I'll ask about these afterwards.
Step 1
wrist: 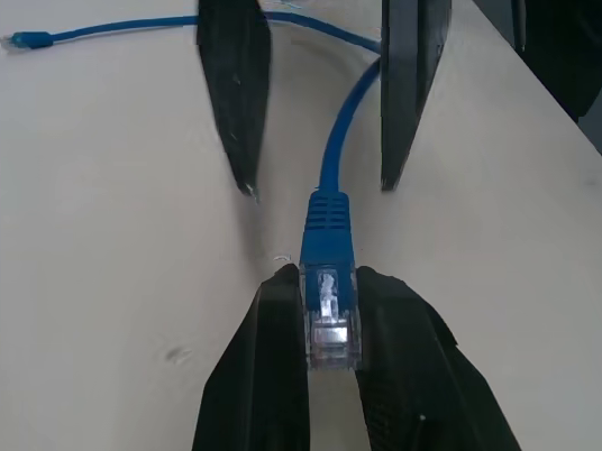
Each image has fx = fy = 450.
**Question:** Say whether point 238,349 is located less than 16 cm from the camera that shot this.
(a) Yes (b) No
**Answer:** a

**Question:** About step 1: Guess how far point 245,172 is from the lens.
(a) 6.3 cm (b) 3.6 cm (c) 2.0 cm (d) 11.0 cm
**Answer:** d

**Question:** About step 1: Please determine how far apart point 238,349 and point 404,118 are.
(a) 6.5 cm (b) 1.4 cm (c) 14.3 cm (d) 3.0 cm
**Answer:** a

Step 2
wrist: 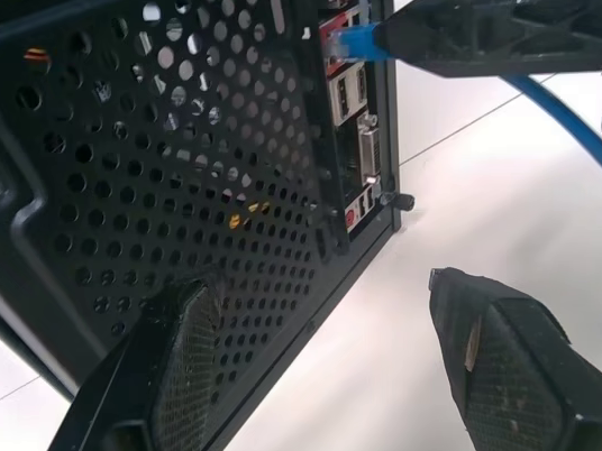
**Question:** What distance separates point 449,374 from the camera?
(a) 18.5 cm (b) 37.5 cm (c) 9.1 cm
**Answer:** c

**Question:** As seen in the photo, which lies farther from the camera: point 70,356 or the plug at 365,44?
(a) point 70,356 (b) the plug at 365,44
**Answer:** b

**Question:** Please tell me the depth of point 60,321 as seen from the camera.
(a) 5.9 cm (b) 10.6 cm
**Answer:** b

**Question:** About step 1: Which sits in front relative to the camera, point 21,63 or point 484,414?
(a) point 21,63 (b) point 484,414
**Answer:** b

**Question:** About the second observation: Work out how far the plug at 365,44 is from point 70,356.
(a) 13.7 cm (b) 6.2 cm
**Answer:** a

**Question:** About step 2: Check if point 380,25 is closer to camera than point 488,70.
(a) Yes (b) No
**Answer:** b

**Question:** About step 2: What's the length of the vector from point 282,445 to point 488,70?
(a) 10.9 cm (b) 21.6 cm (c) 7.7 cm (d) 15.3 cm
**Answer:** d

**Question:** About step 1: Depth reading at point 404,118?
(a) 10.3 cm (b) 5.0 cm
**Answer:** a

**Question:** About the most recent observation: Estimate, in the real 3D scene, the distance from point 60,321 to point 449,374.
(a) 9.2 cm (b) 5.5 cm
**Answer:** a

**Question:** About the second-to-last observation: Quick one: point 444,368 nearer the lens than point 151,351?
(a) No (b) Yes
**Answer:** b

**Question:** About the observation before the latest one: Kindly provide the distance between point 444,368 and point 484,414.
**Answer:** 0.8 cm

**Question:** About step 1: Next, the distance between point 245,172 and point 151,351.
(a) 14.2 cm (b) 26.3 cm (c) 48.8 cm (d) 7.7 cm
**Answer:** d

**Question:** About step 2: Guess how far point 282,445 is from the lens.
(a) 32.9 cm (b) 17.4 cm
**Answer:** b

